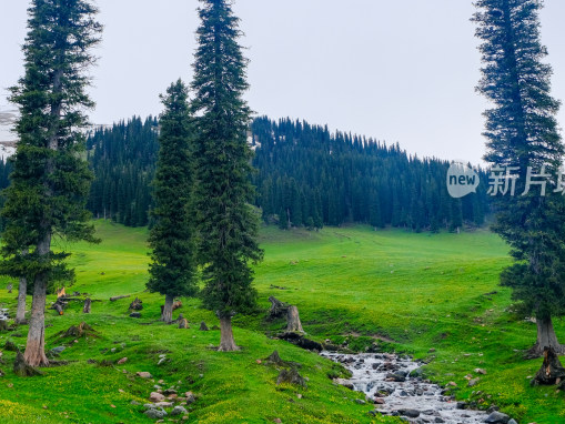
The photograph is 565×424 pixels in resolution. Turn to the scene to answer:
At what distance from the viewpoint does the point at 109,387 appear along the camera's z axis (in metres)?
23.1

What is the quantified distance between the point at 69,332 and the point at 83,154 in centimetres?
1444

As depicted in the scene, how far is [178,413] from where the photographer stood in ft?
68.7

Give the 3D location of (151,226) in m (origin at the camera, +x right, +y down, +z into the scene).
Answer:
(-12.68, 1.41, 44.89)

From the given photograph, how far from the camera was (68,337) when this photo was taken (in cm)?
3469

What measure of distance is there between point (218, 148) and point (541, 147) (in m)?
21.5

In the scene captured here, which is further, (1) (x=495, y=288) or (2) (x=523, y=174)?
(1) (x=495, y=288)

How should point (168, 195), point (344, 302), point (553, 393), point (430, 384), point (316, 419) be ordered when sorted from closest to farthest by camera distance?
point (316, 419) < point (553, 393) < point (430, 384) < point (168, 195) < point (344, 302)

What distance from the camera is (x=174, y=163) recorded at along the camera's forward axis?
44762 millimetres

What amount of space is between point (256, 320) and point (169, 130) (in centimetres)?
2082

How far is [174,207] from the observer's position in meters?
44.2

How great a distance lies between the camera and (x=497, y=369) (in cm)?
3193

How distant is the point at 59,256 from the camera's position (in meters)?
26.8

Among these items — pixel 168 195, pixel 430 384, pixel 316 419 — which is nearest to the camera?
pixel 316 419

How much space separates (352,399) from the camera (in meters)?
26.2

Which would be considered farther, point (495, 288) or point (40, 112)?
point (495, 288)

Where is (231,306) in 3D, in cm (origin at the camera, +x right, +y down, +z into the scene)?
(-348, 626, 3177)

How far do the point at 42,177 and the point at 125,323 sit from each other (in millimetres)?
21340

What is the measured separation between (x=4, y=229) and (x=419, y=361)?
29.3m

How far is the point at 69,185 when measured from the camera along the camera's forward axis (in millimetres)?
27008

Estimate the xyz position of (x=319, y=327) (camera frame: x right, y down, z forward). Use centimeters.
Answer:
(328, 1076, 4545)

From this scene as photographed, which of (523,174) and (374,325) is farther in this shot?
(374,325)

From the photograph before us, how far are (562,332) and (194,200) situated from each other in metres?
29.3
